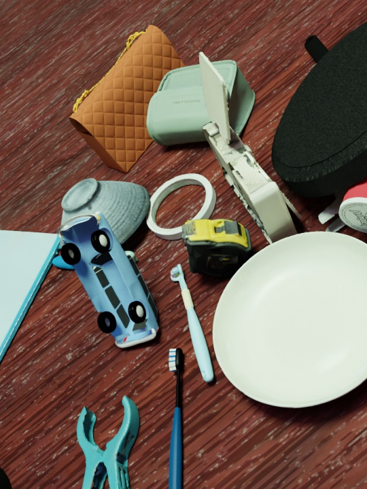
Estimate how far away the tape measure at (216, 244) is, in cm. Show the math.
Endpoints: (184, 243), (251, 243)
Real span ≈ 7.2 cm
Span in pixels = 251 - 184 = 67 px
Focal length ≈ 620 px
Depth = focal length * real span / span in pixels = 620 * 7.2 / 67 = 66.6 cm
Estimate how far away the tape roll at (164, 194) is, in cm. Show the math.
Endpoints: (148, 228), (210, 182)
Real span ≈ 9.5 cm
Span in pixels = sqrt((210 - 148)^2 + (228 - 182)^2) = 77 px
Depth = focal length * real span / span in pixels = 620 * 9.5 / 77 = 76.5 cm
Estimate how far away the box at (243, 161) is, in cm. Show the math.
Endpoints: (198, 55), (296, 232)
Real span ≈ 21.1 cm
Span in pixels = sqrt((296 - 198)^2 + (232 - 55)^2) = 202 px
Depth = focal length * real span / span in pixels = 620 * 21.1 / 202 = 64.8 cm
